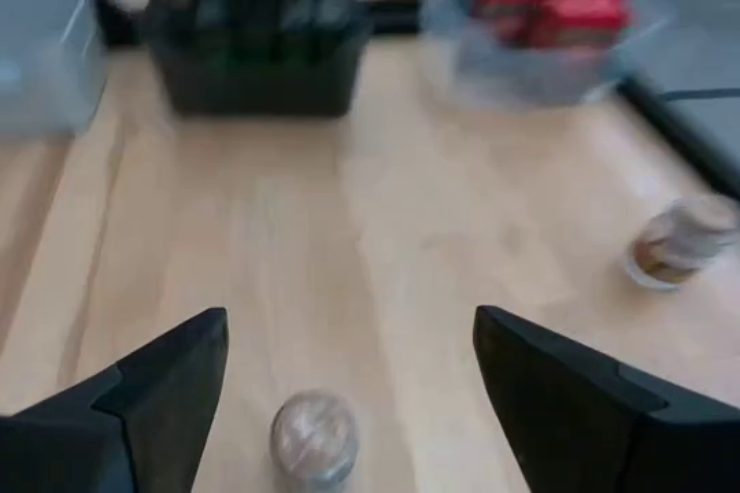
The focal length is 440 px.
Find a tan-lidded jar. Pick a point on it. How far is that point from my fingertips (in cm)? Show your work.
Where the fingertips would meet: pixel (350, 324), depth ≈ 10.9 cm
Tan-lidded jar: pixel (684, 237), depth ≈ 27.3 cm
Forward = object depth - fingertip depth = 27.3 - 10.9 = 16.4 cm
Right of the fingertips ≈ 22.6 cm
Down from the fingertips ≈ -2.6 cm
Straight-line distance = √(forward² + right² + down²) = √(16.4² + 22.6² + (-2.6)²) = 28.0 cm
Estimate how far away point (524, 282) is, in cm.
30.6
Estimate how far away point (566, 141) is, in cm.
40.7
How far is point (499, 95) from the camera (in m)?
0.43
